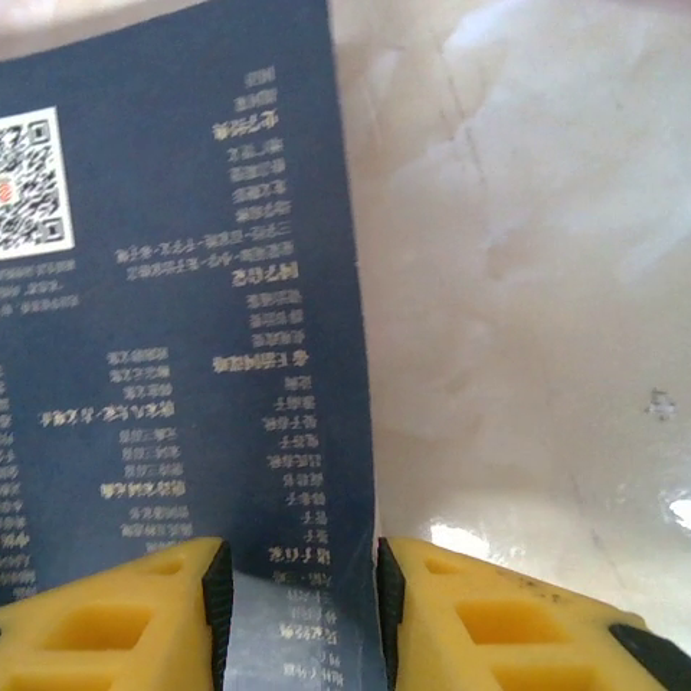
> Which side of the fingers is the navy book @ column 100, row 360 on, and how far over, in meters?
About 0.037 m left, I think.
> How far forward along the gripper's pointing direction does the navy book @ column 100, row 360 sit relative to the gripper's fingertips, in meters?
It's 0.023 m.
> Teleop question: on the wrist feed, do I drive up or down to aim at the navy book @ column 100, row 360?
I'd say up.
